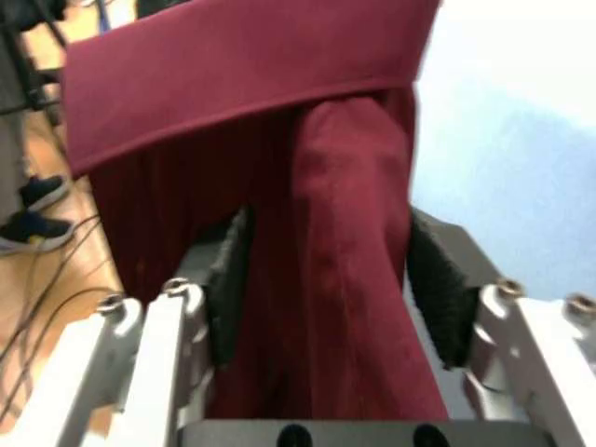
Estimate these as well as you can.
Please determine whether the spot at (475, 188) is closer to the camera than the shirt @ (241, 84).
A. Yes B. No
B
